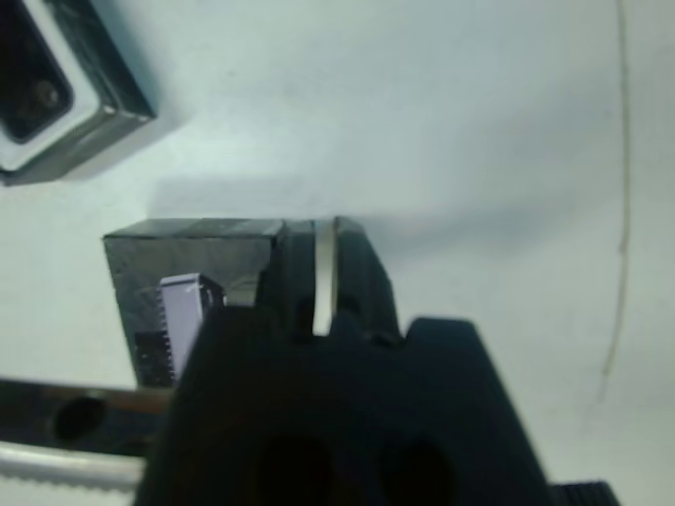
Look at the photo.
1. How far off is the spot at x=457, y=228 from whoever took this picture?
about 11.7cm
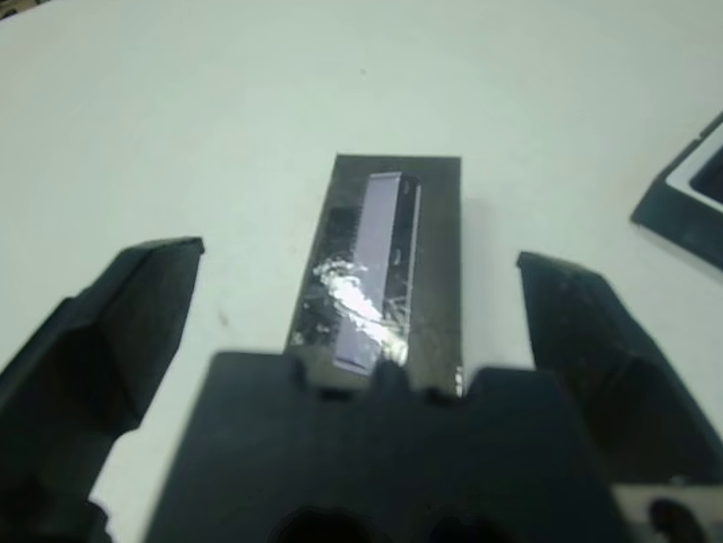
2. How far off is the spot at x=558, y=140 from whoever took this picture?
about 20.7cm
